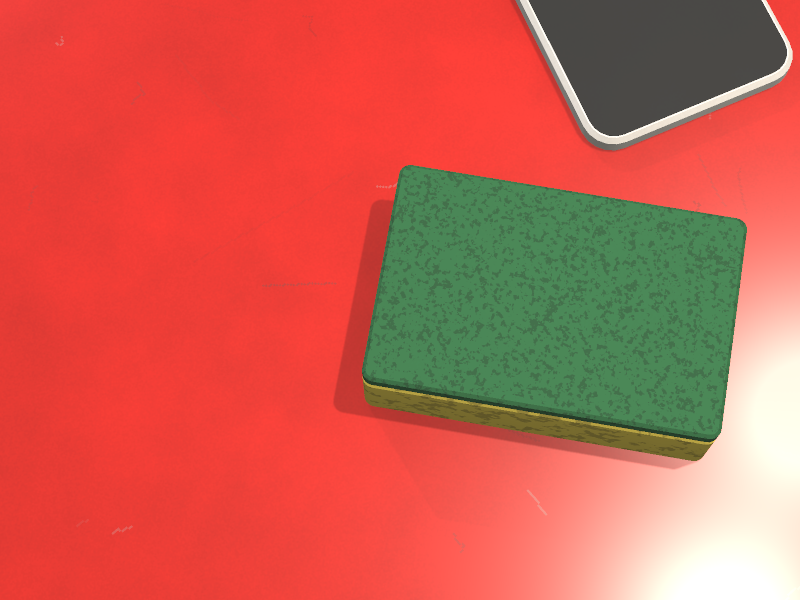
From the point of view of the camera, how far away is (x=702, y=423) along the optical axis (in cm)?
49.0

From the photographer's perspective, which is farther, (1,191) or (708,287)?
(1,191)

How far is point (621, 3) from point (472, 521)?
0.169 meters

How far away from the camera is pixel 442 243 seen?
50.6 cm

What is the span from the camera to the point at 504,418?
509 mm

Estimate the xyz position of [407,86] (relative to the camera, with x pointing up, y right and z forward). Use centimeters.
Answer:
(6.7, 0.2, 55.6)

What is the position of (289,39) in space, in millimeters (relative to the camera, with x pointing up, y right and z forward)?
(82, -35, 561)

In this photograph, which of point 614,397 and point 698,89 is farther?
point 698,89

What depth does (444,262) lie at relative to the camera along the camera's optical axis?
0.505 metres

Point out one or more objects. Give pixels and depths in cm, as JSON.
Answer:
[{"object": "sponge", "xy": [555, 313], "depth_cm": 50.0}]

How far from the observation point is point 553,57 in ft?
1.805

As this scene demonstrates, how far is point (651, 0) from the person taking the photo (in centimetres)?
55.5

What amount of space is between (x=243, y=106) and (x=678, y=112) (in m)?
0.135

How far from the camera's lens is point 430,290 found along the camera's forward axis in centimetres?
50.2

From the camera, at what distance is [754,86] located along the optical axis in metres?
0.547

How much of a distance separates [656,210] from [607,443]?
6.9 cm

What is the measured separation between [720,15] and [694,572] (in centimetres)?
17.3

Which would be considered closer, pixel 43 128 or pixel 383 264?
pixel 383 264
